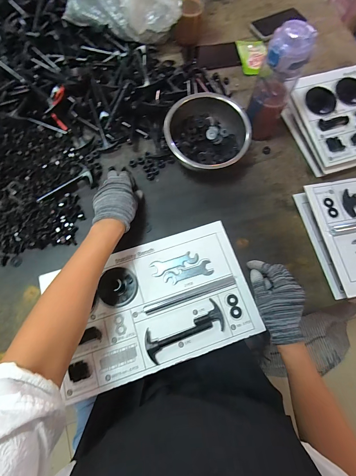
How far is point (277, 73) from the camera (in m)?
0.449
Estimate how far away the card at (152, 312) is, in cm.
44.7
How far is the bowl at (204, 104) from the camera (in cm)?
52.1
